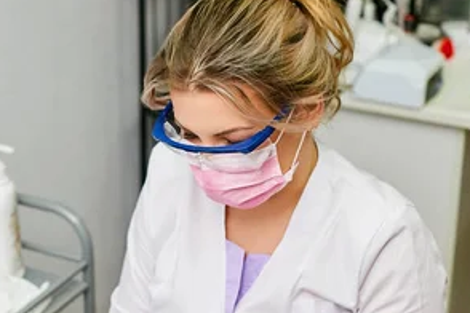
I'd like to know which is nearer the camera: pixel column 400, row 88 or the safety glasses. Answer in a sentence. Looking at pixel column 400, row 88 and the safety glasses, the camera sits closer to the safety glasses.
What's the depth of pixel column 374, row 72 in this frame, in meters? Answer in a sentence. Pixel column 374, row 72 sits 2.93 m from the camera.
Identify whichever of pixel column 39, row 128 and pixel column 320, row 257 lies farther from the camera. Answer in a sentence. When pixel column 39, row 128 and pixel column 320, row 257 are compared by camera distance, the farther is pixel column 39, row 128.
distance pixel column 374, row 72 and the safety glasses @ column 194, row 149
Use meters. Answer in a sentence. The distance separating pixel column 374, row 72 and the safety glasses @ column 194, row 149 is roughly 0.90 m.
